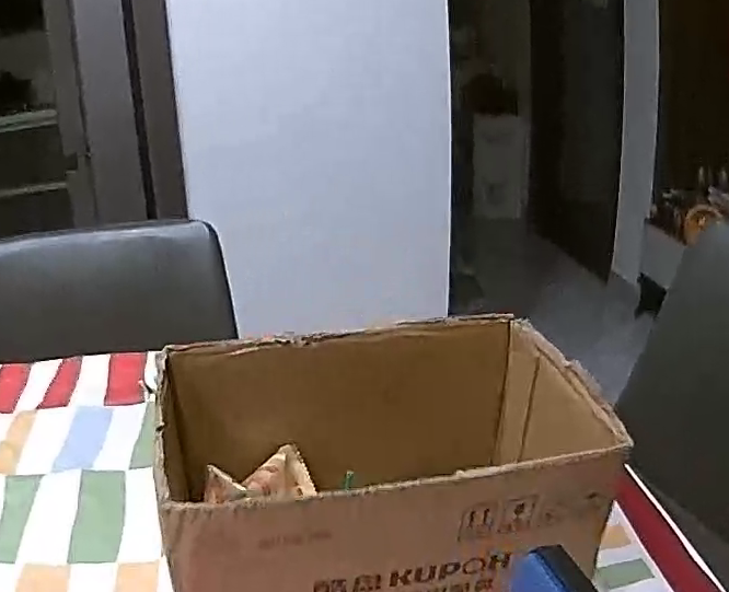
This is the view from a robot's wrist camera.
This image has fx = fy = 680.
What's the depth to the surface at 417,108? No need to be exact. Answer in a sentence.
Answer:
The surface at 417,108 sits 1.45 m from the camera.
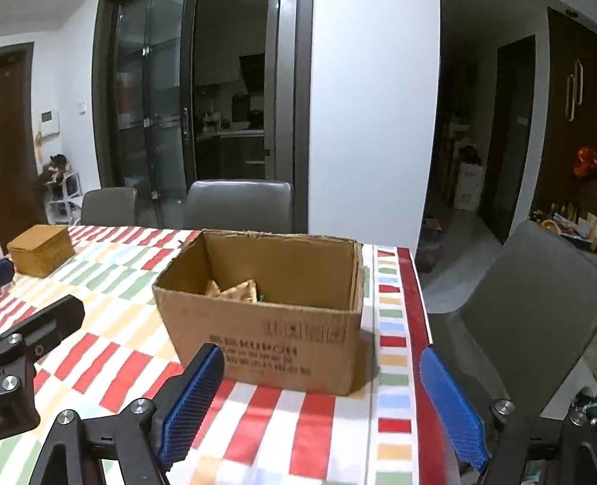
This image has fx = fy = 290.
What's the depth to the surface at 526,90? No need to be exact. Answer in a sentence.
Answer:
The surface at 526,90 sits 1.84 m from the camera.
